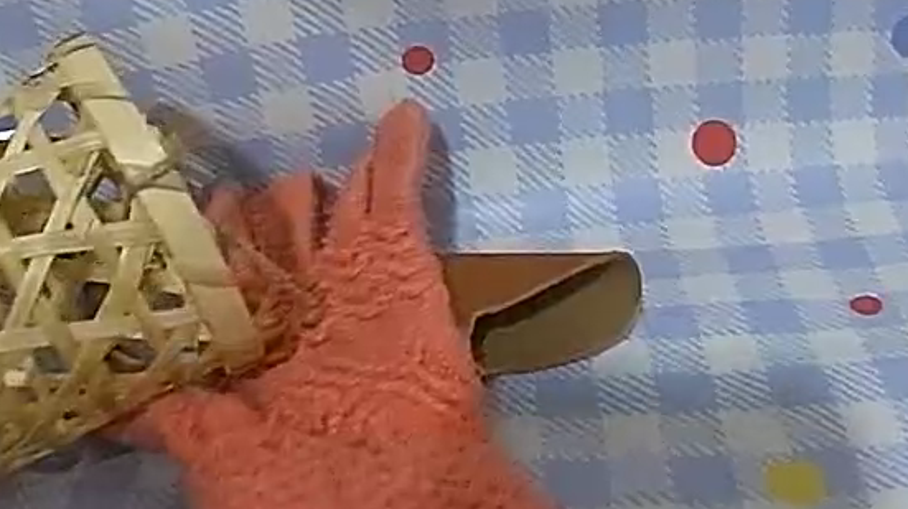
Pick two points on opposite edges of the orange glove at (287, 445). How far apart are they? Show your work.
Real span ≈ 7.0 cm
Edge pixels: (182, 482), (481, 379)
Span in the image = √((481 - 182)² + (482 - 379)²) = 316 px
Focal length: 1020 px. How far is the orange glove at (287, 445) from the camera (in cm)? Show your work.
Depth = focal length × real span / span in the image = 1020 × 7.0 / 316 = 22.6 cm
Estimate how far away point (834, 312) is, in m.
0.273
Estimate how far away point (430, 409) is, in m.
0.223
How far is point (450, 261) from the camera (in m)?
0.264
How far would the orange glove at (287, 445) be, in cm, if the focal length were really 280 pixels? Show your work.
Depth = focal length × real span / span in the image = 280 × 7.0 / 316 = 6.2 cm
